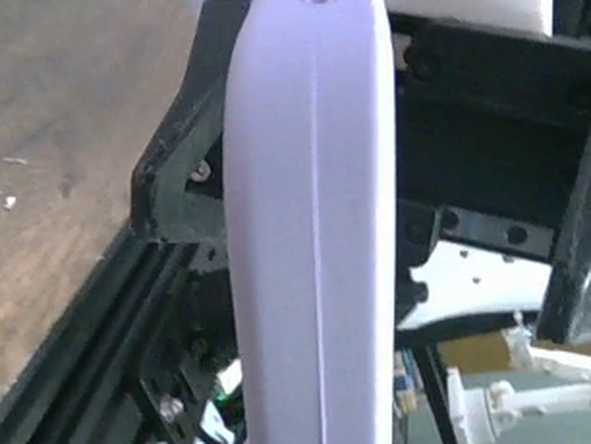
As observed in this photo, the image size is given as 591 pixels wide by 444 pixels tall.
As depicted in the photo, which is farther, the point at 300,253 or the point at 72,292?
the point at 72,292

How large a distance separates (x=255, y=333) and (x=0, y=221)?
324 mm

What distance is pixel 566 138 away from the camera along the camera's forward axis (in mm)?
180

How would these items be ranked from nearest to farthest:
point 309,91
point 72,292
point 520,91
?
point 309,91 < point 520,91 < point 72,292

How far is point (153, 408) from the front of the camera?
428mm

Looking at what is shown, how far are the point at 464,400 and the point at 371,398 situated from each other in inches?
58.61

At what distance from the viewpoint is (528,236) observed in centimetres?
18.4

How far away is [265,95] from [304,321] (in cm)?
1.9

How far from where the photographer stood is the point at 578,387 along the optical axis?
54.17 inches

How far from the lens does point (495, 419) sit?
1.453m

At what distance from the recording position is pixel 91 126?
46.1cm

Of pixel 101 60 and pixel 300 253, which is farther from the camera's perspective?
pixel 101 60

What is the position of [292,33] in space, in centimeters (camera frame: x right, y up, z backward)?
(0.0, 1.5, -6.1)

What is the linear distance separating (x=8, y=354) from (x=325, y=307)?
0.311 meters

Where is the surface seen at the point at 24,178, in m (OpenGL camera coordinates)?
(-0.136, 0.022, -0.384)

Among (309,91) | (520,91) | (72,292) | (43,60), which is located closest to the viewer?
(309,91)

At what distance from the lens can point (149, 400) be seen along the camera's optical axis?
1.397 ft

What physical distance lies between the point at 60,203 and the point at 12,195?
41 millimetres

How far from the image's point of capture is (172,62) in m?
0.610

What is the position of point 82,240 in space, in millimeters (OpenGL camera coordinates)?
(-118, -10, -421)

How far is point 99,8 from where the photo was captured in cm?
51.2

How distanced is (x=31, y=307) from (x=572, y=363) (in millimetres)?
1174

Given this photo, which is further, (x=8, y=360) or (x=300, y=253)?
(x=8, y=360)
